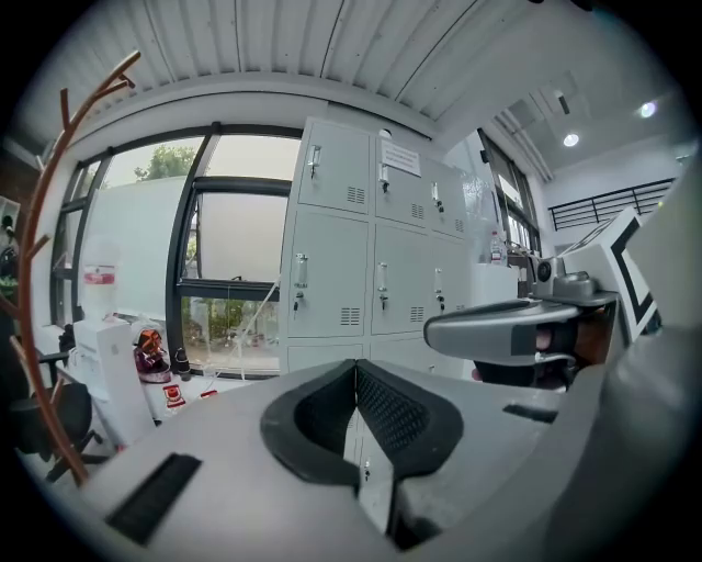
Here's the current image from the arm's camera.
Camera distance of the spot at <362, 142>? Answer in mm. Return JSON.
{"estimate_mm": 611}

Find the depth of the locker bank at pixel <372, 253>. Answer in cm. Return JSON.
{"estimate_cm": 60.2}

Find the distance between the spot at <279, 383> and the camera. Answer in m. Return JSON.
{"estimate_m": 0.071}

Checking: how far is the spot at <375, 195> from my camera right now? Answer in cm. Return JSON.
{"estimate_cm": 61.8}

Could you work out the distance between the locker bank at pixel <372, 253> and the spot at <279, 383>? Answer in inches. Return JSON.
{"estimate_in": 22.1}

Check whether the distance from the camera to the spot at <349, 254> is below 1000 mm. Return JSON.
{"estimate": true}

